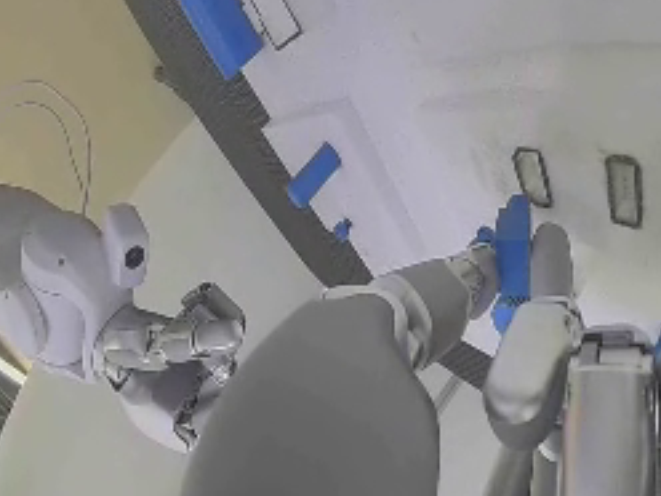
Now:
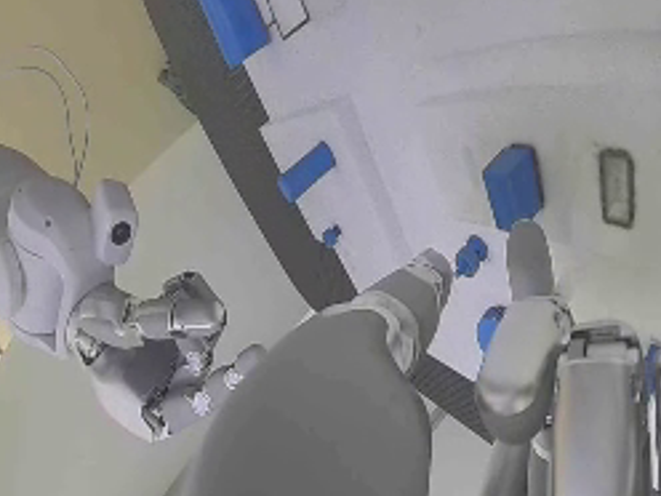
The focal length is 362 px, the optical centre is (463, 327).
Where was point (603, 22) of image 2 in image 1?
[606, 32]
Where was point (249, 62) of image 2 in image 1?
[245, 68]
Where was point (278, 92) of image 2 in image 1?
[277, 94]
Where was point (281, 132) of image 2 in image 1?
[283, 132]
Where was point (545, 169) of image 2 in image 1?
[551, 172]
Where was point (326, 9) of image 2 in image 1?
[317, 17]
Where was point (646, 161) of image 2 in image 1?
[653, 166]
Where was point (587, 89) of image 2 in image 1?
[592, 96]
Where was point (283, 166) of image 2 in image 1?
[291, 169]
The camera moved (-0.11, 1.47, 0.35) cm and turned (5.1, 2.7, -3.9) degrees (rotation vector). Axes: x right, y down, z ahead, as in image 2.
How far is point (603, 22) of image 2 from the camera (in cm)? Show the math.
In image 1: (606, 32)
Lens distortion: too large to triangulate
Estimated depth ≈ 8.1 cm
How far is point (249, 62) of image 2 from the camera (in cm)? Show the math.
In image 1: (245, 68)
Lens distortion: too large to triangulate
Estimated depth ≈ 24.3 cm
